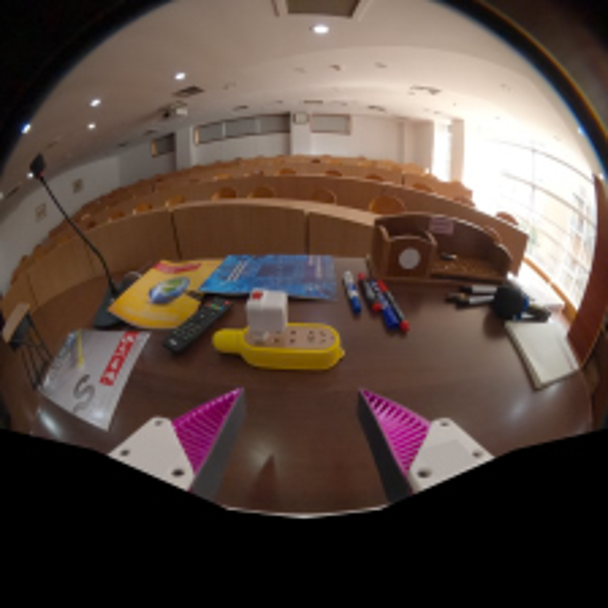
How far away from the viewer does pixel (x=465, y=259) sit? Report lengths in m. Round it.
0.54 metres
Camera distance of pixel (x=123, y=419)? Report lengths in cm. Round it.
22 centimetres
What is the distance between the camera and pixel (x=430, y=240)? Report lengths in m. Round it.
0.46 metres
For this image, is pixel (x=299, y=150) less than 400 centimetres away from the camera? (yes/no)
No
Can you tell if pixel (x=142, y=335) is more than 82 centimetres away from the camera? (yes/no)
No
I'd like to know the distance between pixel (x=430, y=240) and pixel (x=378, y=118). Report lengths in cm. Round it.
717 centimetres
